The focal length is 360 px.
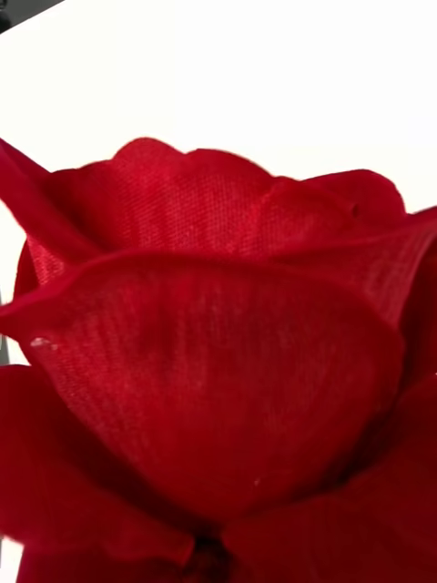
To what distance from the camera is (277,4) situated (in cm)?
23.3

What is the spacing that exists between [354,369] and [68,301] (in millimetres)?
53

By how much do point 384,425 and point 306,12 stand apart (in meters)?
0.26

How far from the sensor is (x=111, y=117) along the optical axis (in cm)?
29.1

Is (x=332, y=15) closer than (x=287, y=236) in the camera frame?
No

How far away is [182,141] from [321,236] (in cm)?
23.0

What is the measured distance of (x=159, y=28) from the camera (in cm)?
26.8

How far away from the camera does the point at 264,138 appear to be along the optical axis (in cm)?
24.6

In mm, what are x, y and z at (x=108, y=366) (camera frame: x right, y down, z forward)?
(-20, 14, 65)

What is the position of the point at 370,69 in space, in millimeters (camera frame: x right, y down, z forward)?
(95, -138, 218)

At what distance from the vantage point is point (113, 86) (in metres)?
0.29

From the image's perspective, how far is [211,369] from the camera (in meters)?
0.06

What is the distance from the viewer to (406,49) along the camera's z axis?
0.21 m

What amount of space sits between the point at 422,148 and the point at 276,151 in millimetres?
89

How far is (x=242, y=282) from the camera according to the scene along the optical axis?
2.46 inches

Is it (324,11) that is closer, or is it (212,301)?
(212,301)

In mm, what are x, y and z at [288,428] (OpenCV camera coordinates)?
(13, 25, 66)

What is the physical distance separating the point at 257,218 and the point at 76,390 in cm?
4.7

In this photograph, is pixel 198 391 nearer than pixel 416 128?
Yes

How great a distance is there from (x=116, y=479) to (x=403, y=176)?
0.738ft

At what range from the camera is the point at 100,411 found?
0.222 feet
